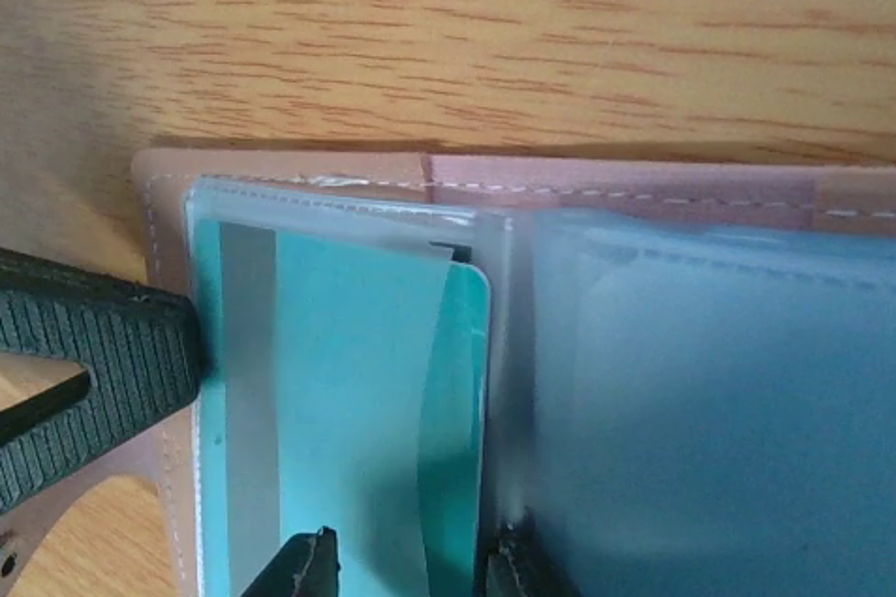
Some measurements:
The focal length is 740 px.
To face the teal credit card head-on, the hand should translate 1 centimetre left and 2 centimetres up.
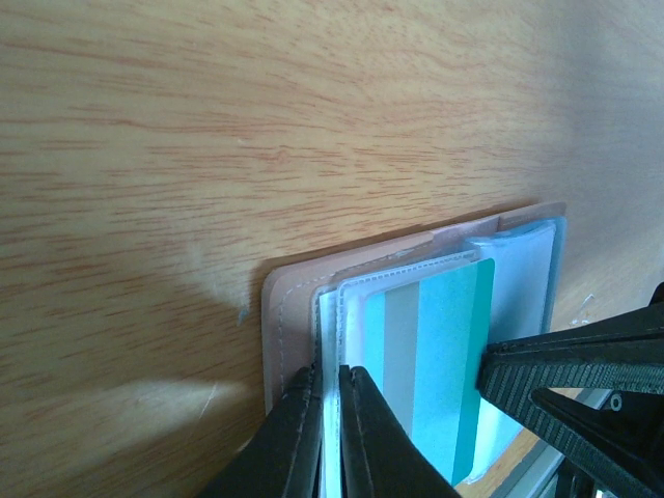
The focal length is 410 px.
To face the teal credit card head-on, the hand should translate 3 centimetres right and 0 centimetres up.
